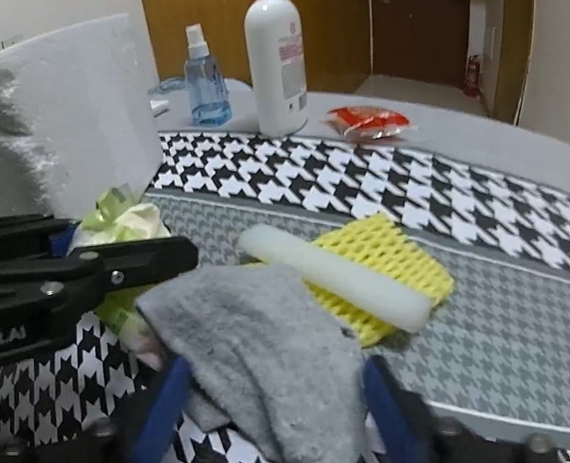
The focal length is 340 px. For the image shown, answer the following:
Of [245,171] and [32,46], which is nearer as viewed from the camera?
[32,46]

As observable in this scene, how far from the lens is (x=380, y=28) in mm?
3089

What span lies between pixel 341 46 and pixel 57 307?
2.746 meters

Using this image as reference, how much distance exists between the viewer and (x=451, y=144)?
31.3 centimetres

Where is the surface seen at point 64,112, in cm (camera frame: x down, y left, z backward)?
(-7.9, 13.5, -16.8)

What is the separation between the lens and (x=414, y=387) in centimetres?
13.1

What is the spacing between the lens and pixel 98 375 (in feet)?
0.480

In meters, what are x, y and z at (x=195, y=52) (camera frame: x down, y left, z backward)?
(-0.212, 0.100, -0.346)

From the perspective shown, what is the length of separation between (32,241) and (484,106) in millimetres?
3401

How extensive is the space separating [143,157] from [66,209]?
0.116 meters

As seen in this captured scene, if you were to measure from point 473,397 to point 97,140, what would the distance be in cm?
27.3

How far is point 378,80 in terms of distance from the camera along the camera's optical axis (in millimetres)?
3284

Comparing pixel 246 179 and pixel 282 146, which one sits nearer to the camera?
pixel 246 179

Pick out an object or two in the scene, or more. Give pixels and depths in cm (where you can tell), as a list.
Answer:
- yellow foam net [383, 259]
- grey sock [263, 354]: 11.0 cm
- white foam stick [334, 277]: 16.0 cm

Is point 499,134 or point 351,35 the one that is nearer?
point 499,134

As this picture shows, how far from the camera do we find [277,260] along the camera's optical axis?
17.7cm

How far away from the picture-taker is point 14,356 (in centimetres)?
6.3

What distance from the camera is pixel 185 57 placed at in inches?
56.45
